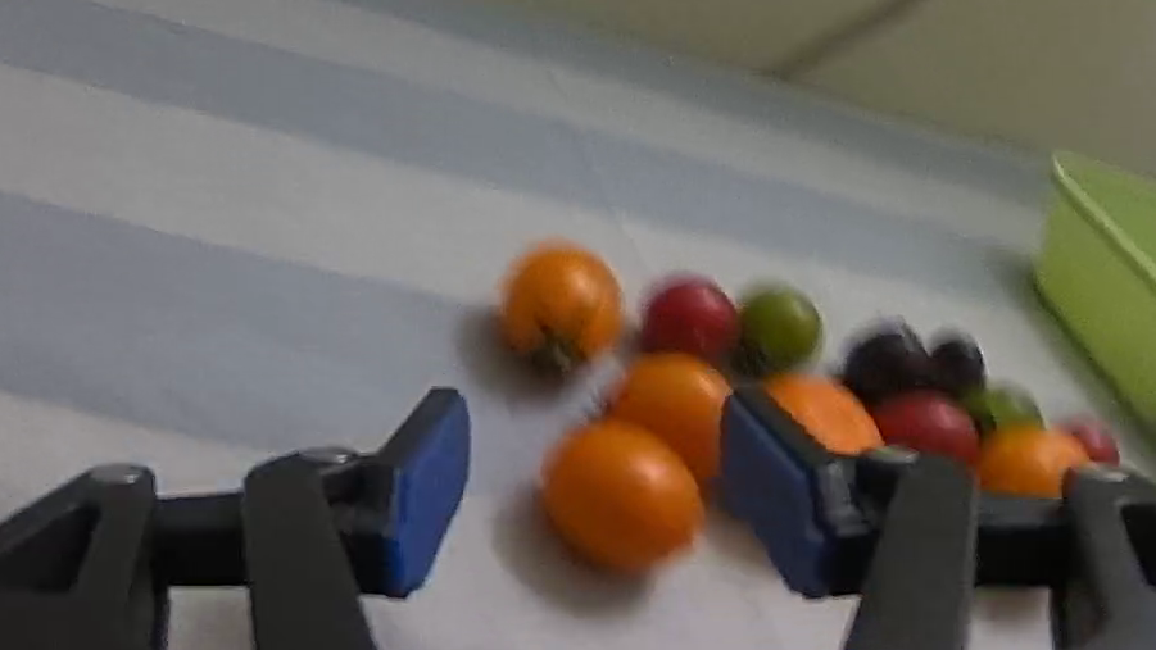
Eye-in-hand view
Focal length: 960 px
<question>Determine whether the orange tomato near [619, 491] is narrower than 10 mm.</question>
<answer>No.</answer>
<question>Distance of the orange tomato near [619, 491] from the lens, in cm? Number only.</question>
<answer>18.7</answer>
